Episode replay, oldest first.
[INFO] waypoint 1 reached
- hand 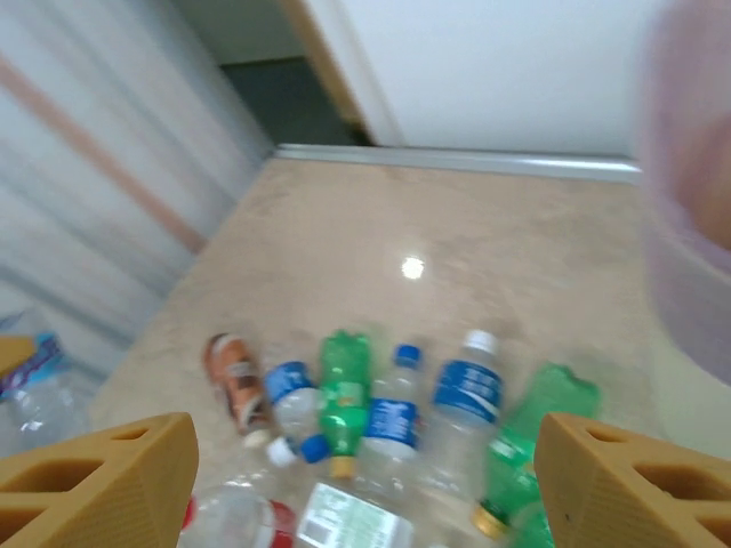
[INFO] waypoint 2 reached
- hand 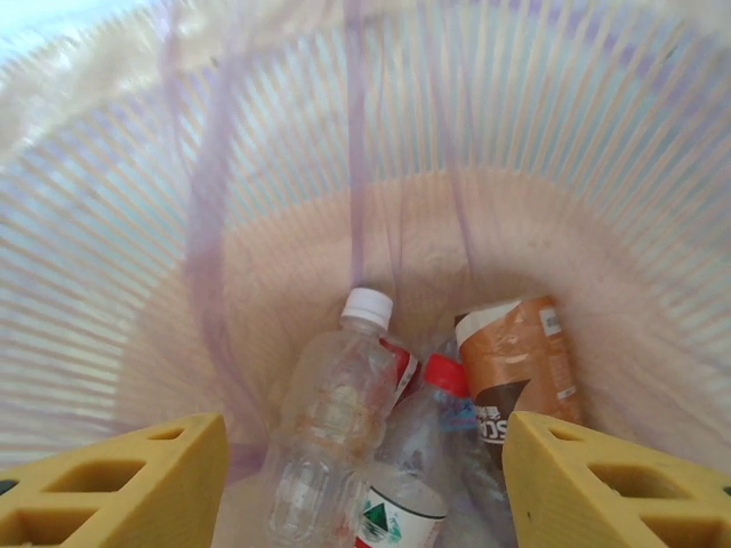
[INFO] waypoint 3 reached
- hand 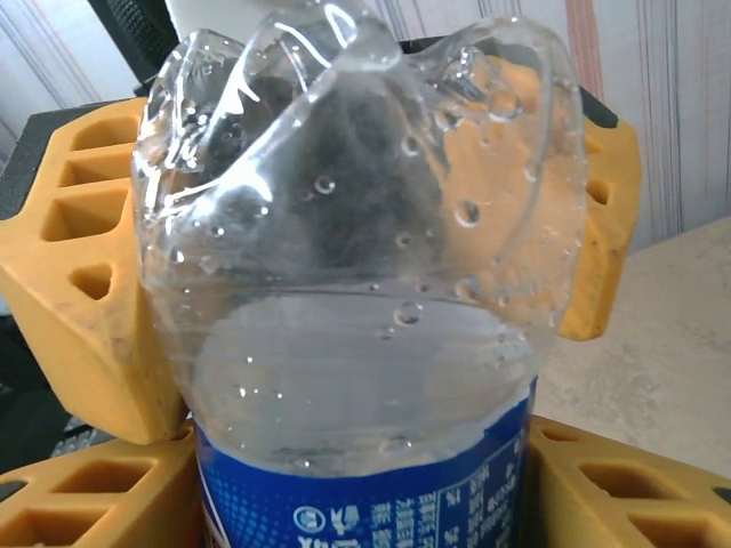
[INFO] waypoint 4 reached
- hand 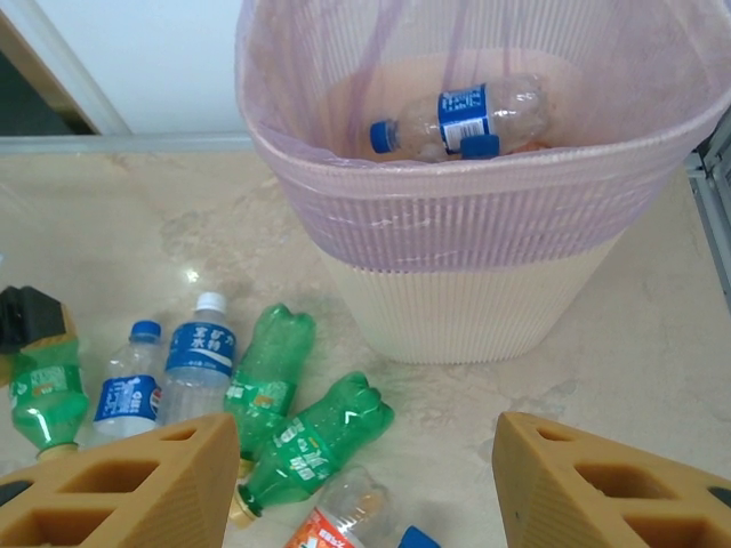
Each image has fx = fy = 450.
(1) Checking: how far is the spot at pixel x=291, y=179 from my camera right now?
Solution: 218 mm
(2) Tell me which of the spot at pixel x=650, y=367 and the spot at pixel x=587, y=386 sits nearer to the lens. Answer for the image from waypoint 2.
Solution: the spot at pixel x=650, y=367
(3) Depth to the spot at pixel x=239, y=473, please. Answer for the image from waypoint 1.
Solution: 545 mm
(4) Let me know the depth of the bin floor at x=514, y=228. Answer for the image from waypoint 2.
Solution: 233 mm
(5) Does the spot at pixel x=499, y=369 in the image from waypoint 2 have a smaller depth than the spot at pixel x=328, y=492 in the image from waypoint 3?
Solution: no
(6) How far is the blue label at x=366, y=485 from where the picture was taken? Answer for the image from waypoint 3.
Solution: 55 mm
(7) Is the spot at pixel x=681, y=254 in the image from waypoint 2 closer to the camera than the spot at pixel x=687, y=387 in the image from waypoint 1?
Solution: yes
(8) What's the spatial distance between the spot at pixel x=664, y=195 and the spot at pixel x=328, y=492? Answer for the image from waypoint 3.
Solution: 819 mm
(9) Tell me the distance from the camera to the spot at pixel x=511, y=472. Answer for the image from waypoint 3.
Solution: 65 mm
